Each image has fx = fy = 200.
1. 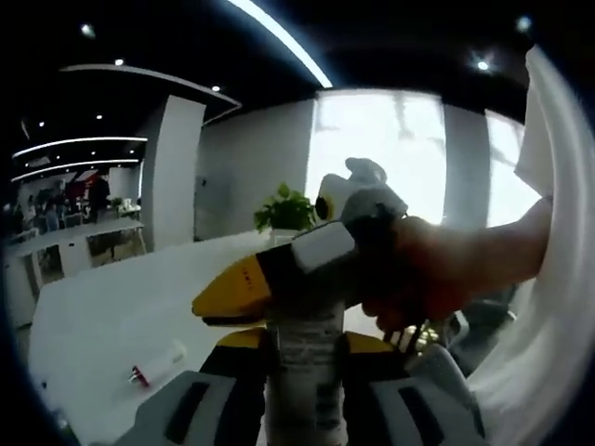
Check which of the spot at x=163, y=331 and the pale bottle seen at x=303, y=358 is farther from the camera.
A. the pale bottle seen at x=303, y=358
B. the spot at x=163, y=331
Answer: B
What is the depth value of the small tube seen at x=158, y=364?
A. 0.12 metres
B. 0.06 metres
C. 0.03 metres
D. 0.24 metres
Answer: D
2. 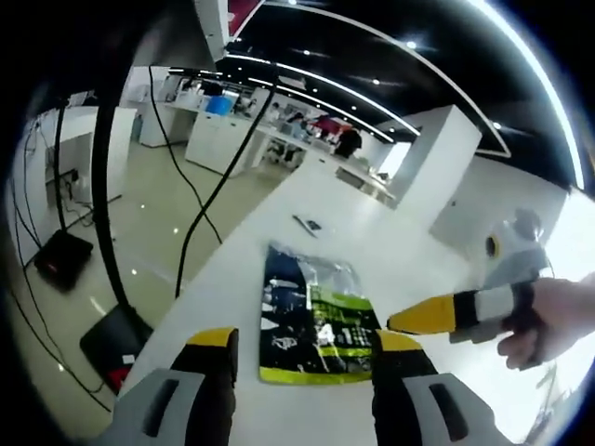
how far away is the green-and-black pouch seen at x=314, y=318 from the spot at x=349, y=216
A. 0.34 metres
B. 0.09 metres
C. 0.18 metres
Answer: A
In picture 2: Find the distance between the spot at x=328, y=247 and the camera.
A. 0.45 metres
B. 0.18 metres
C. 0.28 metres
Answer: C
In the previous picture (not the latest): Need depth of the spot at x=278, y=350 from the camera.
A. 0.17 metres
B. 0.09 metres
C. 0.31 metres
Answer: B
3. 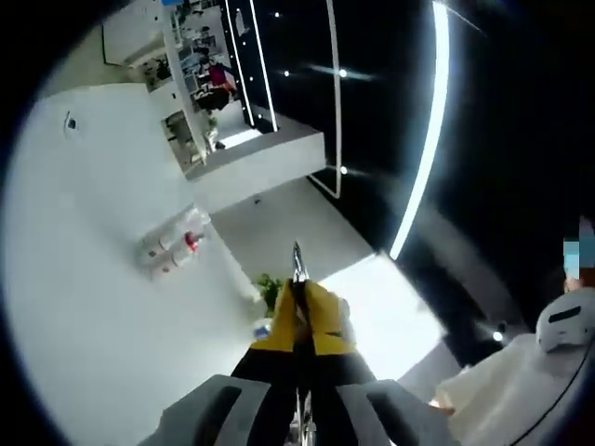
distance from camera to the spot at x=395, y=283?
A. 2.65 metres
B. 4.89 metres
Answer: A
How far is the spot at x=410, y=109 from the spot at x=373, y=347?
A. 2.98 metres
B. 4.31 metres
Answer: A
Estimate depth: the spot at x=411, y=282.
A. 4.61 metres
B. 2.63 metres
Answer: B
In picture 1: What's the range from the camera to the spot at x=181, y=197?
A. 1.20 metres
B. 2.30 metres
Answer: B
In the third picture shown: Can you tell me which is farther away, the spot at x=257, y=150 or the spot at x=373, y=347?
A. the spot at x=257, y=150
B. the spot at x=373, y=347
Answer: A
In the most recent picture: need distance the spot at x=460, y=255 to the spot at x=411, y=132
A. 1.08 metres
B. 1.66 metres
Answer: B
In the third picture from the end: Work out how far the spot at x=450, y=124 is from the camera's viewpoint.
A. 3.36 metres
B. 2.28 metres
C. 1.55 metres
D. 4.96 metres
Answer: C
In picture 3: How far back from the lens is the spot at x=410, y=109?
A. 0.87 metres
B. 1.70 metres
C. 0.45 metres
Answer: B
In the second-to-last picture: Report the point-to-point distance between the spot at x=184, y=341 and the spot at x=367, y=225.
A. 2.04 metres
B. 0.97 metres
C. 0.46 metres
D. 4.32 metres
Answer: C
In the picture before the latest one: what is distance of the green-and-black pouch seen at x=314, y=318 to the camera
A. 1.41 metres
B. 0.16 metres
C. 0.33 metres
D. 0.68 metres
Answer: B
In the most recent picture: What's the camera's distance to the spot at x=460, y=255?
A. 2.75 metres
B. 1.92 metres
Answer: B
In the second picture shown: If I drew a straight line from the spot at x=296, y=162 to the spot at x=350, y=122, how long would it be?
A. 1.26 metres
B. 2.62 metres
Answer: B
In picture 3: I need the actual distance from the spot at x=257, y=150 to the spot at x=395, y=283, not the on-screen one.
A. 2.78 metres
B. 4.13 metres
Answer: A
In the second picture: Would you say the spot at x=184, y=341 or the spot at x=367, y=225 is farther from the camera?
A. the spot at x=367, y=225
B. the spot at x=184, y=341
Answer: A
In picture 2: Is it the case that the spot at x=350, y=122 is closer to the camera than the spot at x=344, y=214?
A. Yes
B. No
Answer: B
